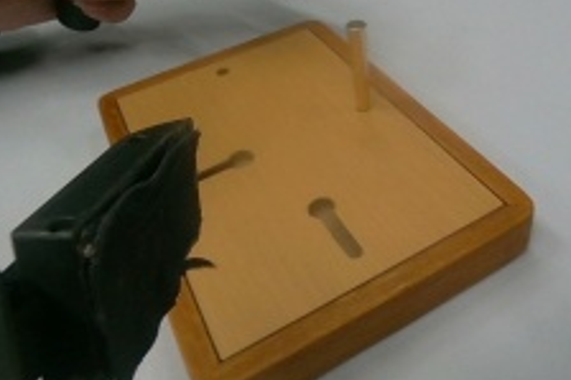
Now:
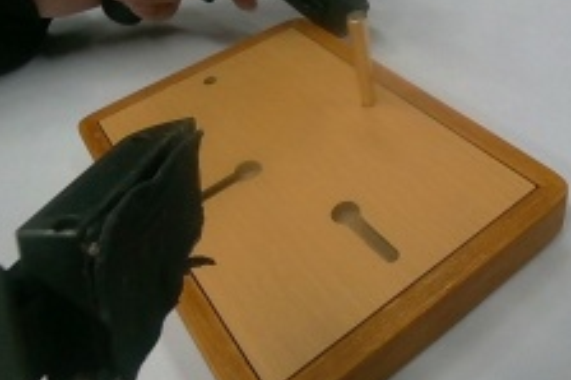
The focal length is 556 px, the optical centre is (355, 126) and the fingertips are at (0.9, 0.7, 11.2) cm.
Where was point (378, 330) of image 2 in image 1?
[329, 318]
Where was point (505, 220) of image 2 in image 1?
[468, 232]
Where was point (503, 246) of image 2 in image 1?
[460, 256]
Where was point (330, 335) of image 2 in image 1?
[285, 318]
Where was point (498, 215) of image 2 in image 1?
[461, 227]
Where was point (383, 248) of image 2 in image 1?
[349, 245]
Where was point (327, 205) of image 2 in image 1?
[306, 199]
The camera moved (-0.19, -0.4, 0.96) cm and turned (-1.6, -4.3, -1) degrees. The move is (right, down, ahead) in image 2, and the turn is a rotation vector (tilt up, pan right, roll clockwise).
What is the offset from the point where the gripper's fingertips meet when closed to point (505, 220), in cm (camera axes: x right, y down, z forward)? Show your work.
In image 1: (468, 232)
Lens distortion: small
Corrected for the turn = (468, 232) rotated by (1.6, 4.3, 1) degrees = (510, 220)
Shift in x = 510 - 505 = 5 px, too small to triangulate
Estimated depth ~ 17.3 cm
Right of the camera = (x - centre x) * depth / focal length = (505 - 355) * 17.3 / 556 = 4.7 cm
Down from the camera = (y - centre y) * depth / focal length = (220 - 126) * 17.3 / 556 = 2.9 cm
From the fingertips = (right, down, depth) - fingertips = (4.7, 2.9, 17.3) - (0.9, 0.7, 11.2) = (3.8, 2.2, 6.1) cm
If I closed now, would that point be between the fingertips? no
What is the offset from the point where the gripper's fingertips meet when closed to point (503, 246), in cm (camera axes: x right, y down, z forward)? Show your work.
In image 1: (460, 256)
Lens distortion: small
Corrected for the turn = (460, 256) rotated by (1.6, 4.3, 1) degrees = (501, 244)
Shift in x = 501 - 503 = -2 px, too small to triangulate
Estimated depth ~ 16.6 cm
Right of the camera = (x - centre x) * depth / focal length = (503 - 355) * 16.6 / 556 = 4.4 cm
Down from the camera = (y - centre y) * depth / focal length = (246 - 126) * 16.6 / 556 = 3.6 cm
From the fingertips = (right, down, depth) - fingertips = (4.4, 3.6, 16.6) - (0.9, 0.7, 11.2) = (3.5, 2.9, 5.4) cm
If I closed now, would that point be between the fingertips? no
